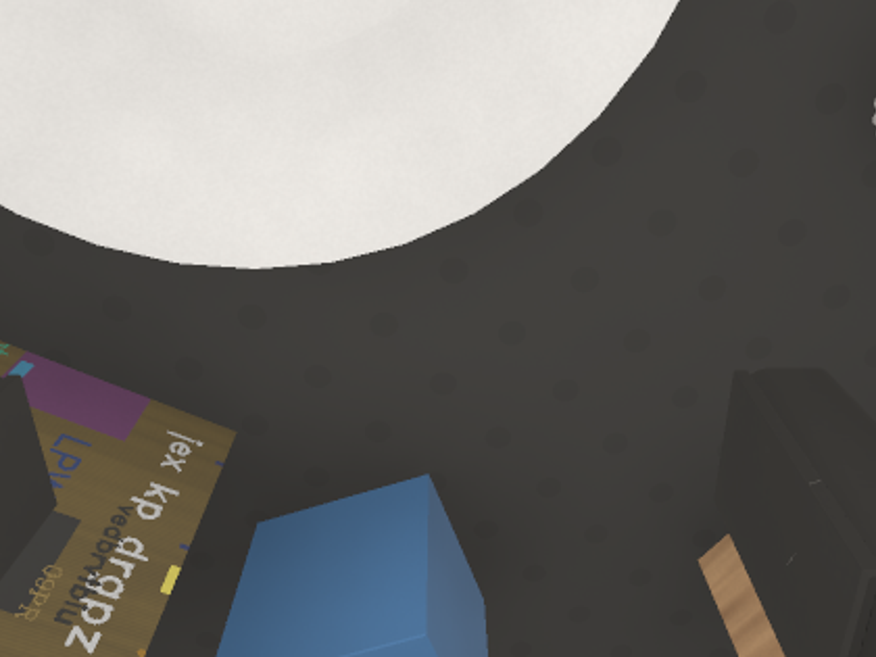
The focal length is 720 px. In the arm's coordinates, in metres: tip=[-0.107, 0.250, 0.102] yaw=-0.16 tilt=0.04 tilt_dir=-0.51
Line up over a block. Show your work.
Block: pixel (359, 582)
Spot straight below the gripper: (404, 237)
Offset right in the picture ≈ -0.010 m
Offset up in the picture ≈ -0.061 m
Picture right, in the arm's axes = (cos(yaw), sin(yaw)) = (cos(-0.16), sin(-0.16)) = (0.987, -0.159)
Picture up, in the arm's axes = (-sin(yaw), cos(yaw)) = (0.159, 0.987)
Move = offset right * picture right + offset up * picture up = -0.010 * (0.987, -0.159) + (-0.061) * (0.159, 0.987) = (-0.020, -0.059) m
Goal = tip + move = (-0.107, 0.250) + (-0.020, -0.059) = (-0.127, 0.191) m
Length of the move = sqrt((-0.020)^2 + (-0.059)^2) = 0.062 m
Lined up already (within 0.02 m)? 0.062 >= 0.02, so no
